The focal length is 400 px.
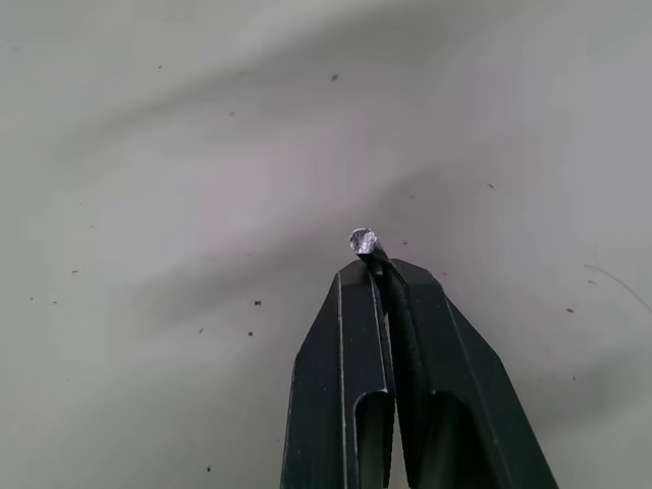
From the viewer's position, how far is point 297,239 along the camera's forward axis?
0.366ft

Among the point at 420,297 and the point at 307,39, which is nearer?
the point at 420,297

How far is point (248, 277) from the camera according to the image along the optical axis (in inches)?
4.35

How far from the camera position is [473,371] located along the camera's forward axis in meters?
0.063

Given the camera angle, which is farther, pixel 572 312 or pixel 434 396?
pixel 572 312

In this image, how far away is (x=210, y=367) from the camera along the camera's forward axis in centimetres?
10.5

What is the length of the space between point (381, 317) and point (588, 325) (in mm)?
65

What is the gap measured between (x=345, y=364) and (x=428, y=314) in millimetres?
18

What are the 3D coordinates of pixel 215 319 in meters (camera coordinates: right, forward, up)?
(-0.028, 0.108, -0.021)

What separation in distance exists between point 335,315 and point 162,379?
0.060m

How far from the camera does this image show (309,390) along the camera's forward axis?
62 mm

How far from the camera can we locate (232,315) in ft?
0.355

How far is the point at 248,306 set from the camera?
109 millimetres

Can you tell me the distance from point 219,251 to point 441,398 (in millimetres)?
74

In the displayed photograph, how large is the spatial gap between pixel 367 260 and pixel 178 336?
0.057m

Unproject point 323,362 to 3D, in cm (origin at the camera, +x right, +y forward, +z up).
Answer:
(0.1, 6.5, -1.9)

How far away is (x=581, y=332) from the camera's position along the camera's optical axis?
10.1 cm

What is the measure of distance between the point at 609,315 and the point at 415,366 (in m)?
0.068

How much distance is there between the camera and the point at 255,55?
131 mm

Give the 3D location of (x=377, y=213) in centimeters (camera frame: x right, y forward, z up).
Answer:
(1.6, 11.2, 0.8)

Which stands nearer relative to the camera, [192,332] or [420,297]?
[420,297]
